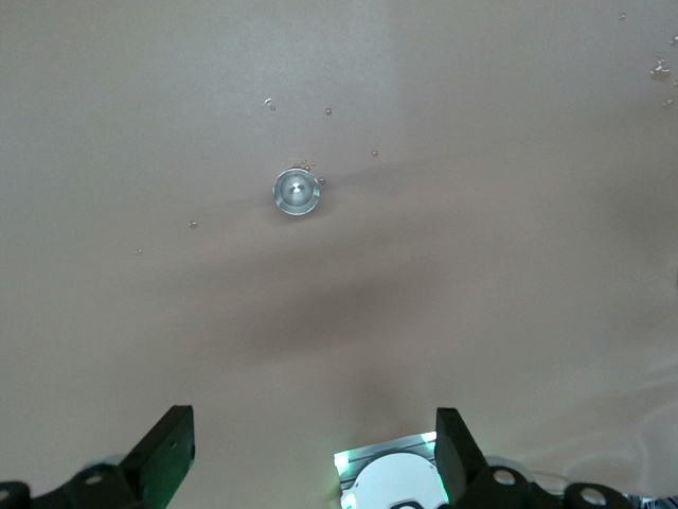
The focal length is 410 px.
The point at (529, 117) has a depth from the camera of 545 mm.
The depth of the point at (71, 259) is 531 mm.
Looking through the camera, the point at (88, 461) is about 612 mm away.
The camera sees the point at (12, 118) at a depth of 481 mm.
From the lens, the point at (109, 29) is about 468 mm away.
